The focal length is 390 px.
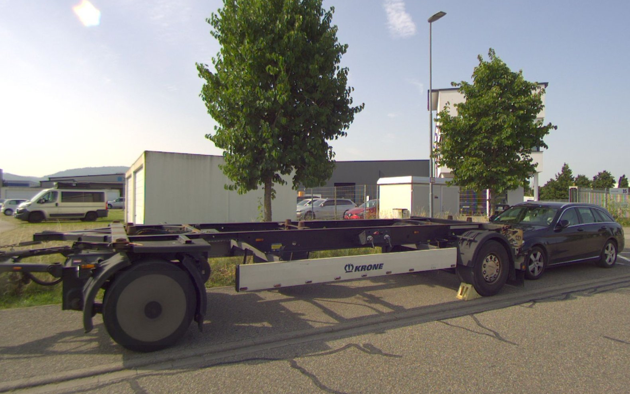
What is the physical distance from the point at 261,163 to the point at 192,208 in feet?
26.8

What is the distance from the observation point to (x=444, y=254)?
19.8ft

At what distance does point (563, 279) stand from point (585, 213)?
9.00 feet

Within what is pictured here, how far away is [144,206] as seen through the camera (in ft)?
45.6

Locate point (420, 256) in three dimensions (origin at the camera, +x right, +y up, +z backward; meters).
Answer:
(1.55, -0.85, -5.77)

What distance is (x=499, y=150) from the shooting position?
11755 millimetres

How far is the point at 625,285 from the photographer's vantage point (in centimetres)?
701

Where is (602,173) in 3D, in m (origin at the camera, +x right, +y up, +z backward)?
(37.94, 3.03, -51.11)

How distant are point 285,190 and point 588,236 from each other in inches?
425

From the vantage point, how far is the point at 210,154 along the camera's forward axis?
49.3ft

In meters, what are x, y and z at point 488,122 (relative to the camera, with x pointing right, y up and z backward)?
(4.80, 1.99, -10.73)

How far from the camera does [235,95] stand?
23.1 ft

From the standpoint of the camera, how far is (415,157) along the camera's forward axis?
69.0 meters

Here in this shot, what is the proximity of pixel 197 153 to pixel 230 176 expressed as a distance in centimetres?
775

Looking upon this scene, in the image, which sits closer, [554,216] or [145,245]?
[145,245]

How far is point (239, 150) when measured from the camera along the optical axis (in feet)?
25.9

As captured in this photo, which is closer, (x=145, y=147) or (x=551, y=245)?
(x=551, y=245)

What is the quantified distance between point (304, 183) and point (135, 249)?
401 centimetres

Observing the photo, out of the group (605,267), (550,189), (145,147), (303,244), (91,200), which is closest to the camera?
(303,244)

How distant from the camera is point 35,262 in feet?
20.5

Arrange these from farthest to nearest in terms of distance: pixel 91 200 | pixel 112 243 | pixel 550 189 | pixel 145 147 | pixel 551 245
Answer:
pixel 550 189
pixel 91 200
pixel 145 147
pixel 551 245
pixel 112 243

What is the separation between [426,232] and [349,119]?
316 centimetres
